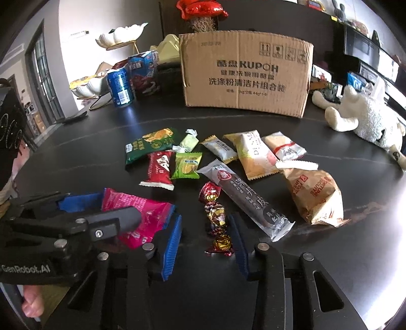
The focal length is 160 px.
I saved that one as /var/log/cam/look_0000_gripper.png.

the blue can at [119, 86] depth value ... 32.2 cm
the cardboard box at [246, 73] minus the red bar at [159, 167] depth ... 5.8 cm
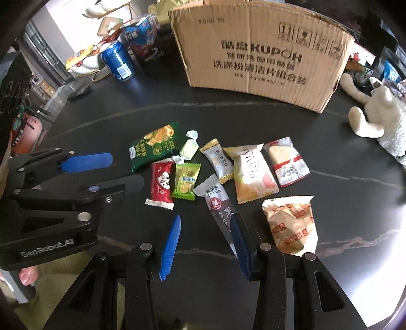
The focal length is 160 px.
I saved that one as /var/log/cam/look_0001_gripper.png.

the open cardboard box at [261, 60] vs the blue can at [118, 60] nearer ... the open cardboard box
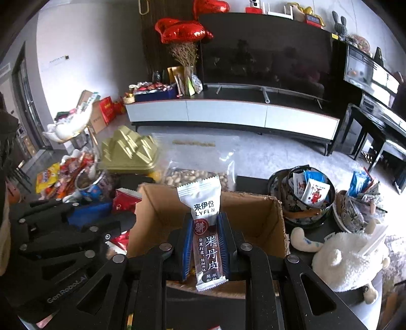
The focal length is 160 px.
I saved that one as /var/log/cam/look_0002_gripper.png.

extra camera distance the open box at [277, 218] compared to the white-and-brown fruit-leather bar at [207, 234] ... 9.8 cm
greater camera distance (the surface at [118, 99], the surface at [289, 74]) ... the surface at [118, 99]
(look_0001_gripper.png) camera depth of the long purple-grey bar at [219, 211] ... 16.1 cm
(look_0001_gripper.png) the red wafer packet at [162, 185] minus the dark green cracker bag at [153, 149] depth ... -2.9 cm
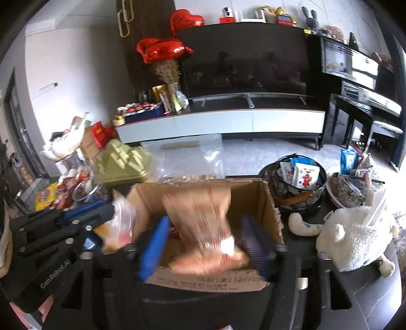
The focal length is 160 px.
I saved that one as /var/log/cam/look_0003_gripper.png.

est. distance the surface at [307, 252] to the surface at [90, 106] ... 295.3 cm
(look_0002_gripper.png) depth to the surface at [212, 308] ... 22.1 cm
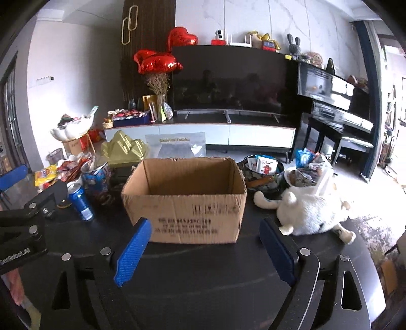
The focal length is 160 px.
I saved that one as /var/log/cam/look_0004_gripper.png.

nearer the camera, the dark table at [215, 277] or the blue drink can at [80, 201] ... the dark table
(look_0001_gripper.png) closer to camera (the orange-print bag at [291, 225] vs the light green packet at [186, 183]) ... the orange-print bag
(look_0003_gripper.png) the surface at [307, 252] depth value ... 25.3 cm
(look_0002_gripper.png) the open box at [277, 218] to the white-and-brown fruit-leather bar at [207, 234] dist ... 14.6 cm
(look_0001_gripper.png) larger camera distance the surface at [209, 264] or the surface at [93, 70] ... the surface at [93, 70]
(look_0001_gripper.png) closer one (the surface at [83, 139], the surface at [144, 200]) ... the surface at [144, 200]
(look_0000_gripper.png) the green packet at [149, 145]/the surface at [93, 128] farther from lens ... the surface at [93, 128]
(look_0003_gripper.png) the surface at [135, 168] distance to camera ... 38.8 cm
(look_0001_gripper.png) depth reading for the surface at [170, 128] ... 21.9 cm
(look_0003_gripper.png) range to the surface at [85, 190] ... 36.0 cm
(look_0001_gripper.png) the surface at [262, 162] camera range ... 16.8 cm
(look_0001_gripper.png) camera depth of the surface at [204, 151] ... 19.9 cm
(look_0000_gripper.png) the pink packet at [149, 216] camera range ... 12.8 cm
